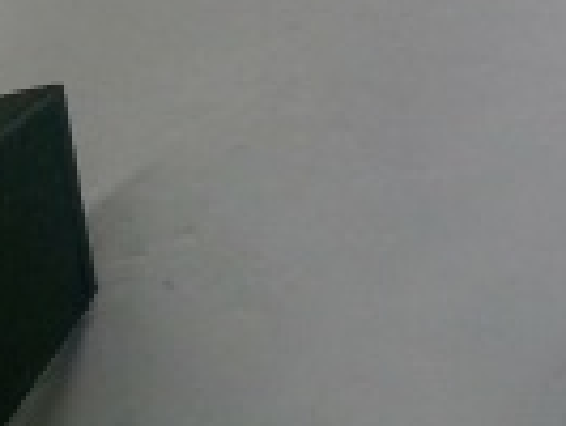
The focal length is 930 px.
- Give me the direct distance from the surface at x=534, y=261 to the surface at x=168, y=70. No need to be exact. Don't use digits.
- Five centimetres
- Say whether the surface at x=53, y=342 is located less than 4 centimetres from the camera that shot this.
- No
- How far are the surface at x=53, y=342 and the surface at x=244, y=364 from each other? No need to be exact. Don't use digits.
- Two centimetres
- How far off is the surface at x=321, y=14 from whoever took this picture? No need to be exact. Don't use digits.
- Eleven centimetres
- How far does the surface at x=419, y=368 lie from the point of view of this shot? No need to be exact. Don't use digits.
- Ten centimetres
